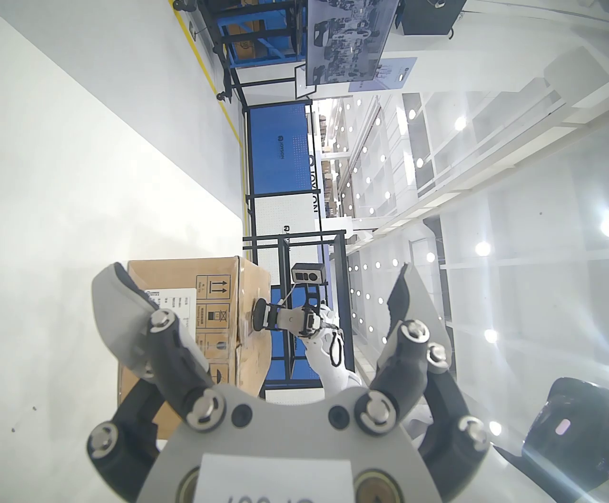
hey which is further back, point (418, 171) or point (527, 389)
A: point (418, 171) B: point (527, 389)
A
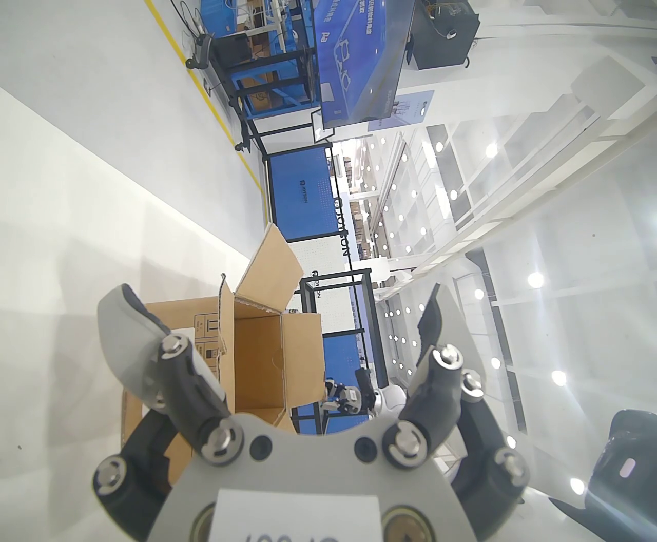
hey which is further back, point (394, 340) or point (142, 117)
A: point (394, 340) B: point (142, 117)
A
